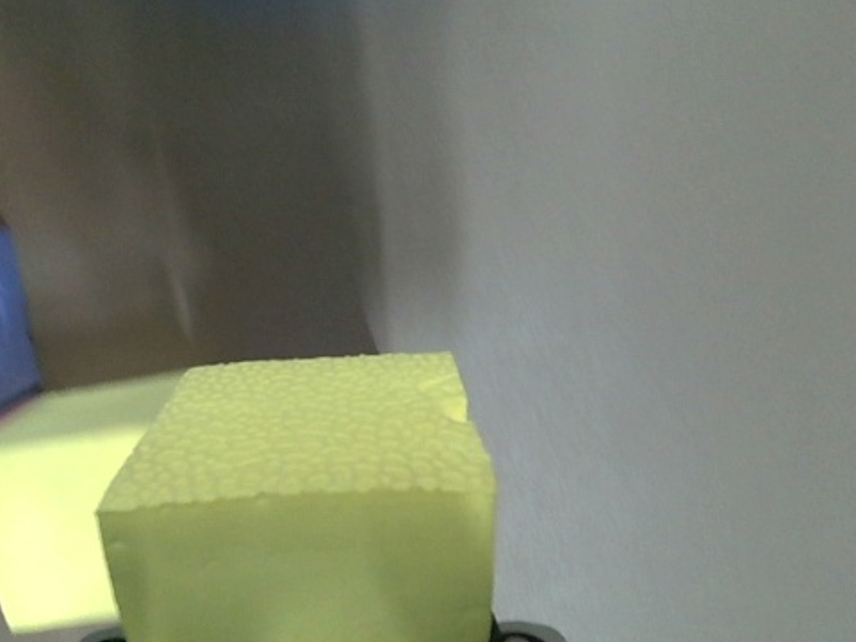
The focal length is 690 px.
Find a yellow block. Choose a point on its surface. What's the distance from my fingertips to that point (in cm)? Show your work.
Where the fingertips would meet: pixel (331, 580), depth: about 16.4 cm
Yellow block: pixel (298, 518), depth: about 10.1 cm
Ahead = object depth - fingertip depth = 10.1 - 16.4 = -6.3 cm
Right of the fingertips: about -0.1 cm
Down from the fingertips: about -3.2 cm
Straight-line distance = sqrt(ahead^2 + right^2 + down^2) = sqrt((-6.3)^2 + (-0.1)^2 + (-3.2)^2) = 7.1 cm
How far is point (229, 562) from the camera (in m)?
0.102
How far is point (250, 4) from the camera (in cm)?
22.9
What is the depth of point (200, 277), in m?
0.249
